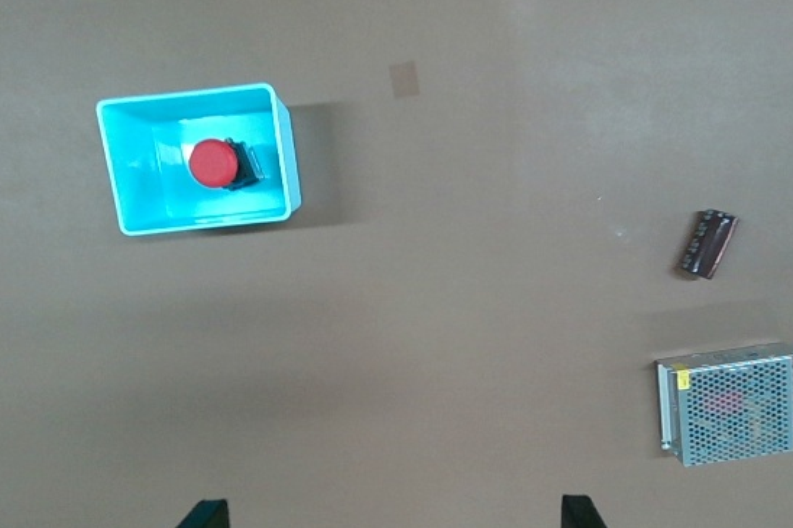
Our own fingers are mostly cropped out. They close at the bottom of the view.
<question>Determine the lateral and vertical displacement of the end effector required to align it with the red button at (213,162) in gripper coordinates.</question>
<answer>Left 0.166 m / up 0.145 m</answer>
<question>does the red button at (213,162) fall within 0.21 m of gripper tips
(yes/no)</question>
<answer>No</answer>
